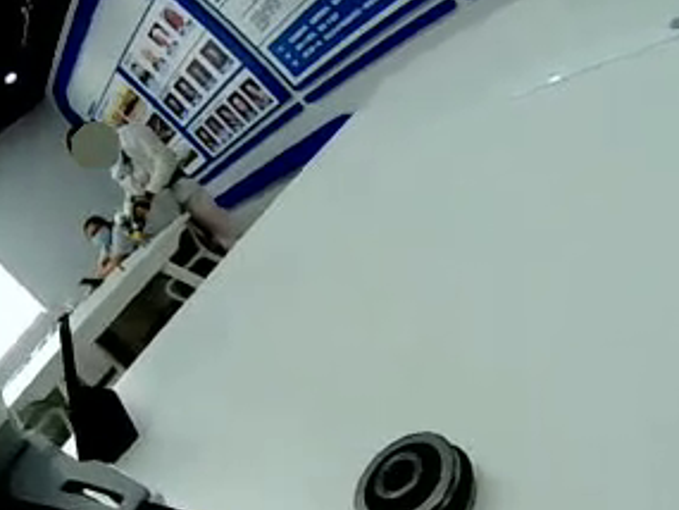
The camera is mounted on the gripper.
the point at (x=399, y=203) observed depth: 0.44 metres
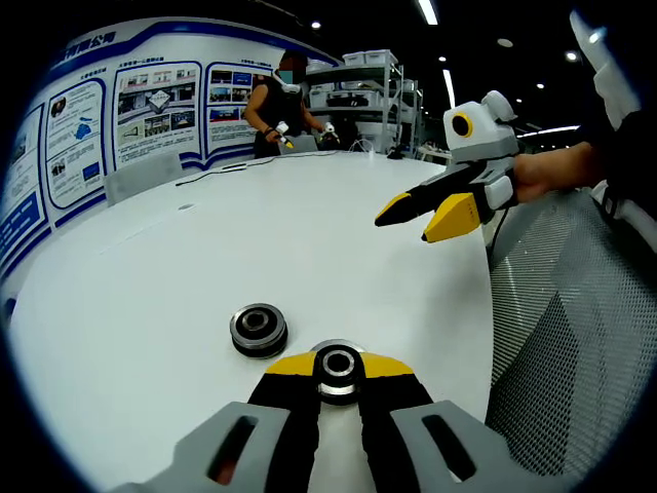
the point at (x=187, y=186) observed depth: 0.63 metres
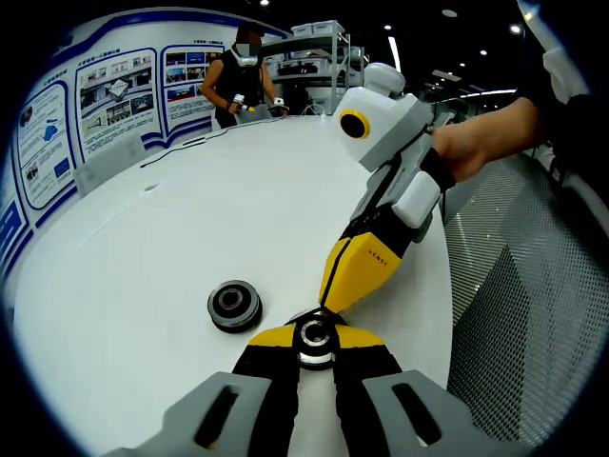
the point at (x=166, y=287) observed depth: 0.16 metres
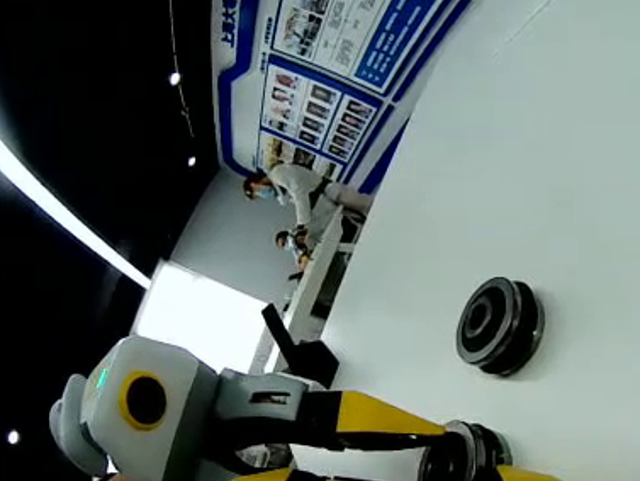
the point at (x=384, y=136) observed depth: 3.19 metres
